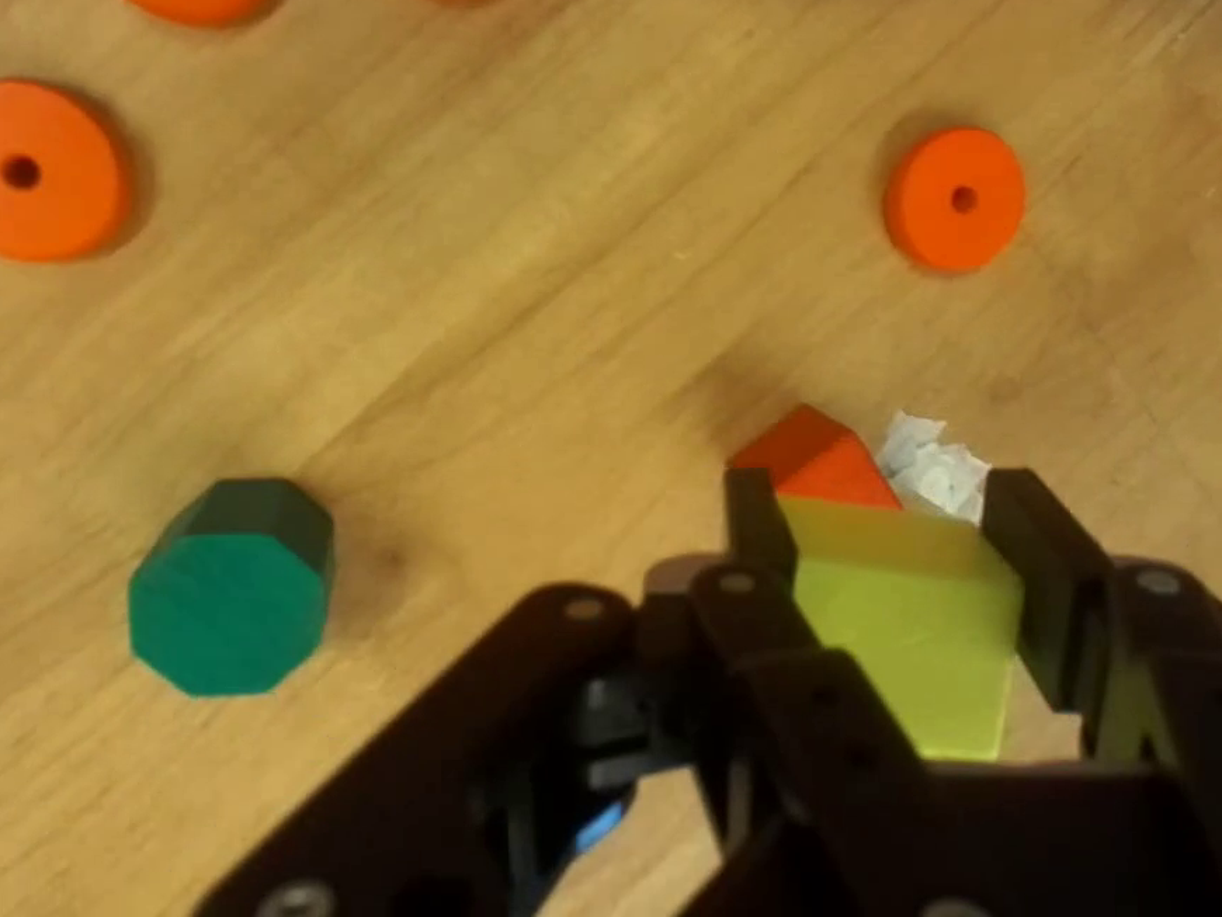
Operator: Give your best guess for how wide the green block near <229, 589> is. Report lengths in cm.
Robot: 3.8cm.
